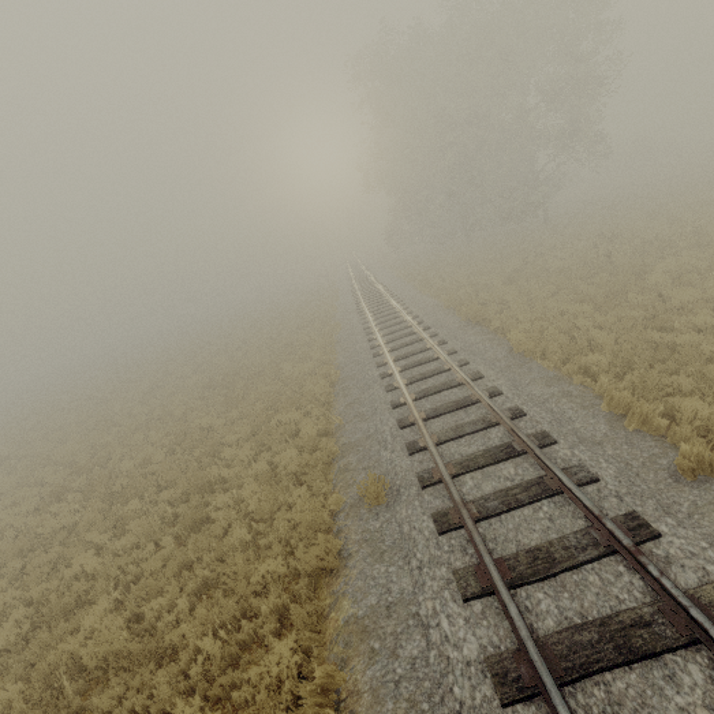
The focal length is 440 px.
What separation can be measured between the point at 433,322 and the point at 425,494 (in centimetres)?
1107

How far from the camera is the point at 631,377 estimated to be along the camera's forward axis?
9.34 m

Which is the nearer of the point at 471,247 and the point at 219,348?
the point at 219,348

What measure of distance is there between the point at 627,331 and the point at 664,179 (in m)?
32.2

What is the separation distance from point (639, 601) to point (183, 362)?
104 ft

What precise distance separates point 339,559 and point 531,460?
3623mm

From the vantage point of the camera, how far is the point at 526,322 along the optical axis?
1418 centimetres

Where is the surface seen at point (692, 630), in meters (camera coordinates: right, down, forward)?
(3.17, 2.57, 4.20)

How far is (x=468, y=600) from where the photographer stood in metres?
5.35

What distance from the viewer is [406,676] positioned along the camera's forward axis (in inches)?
194

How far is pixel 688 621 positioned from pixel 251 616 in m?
5.94

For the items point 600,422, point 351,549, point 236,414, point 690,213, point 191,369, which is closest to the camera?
point 351,549

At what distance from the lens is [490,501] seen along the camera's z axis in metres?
6.78

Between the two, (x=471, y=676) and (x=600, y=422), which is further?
(x=600, y=422)

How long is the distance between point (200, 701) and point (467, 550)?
12.9 ft

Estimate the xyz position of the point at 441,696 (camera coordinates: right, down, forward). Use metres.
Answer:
(0.88, 3.52, 4.61)

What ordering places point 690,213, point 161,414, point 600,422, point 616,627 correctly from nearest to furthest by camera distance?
point 616,627 → point 600,422 → point 161,414 → point 690,213

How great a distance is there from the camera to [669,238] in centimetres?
1889

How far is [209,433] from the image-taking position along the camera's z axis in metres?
15.8

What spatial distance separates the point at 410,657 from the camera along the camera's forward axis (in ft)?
16.8

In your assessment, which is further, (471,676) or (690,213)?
(690,213)
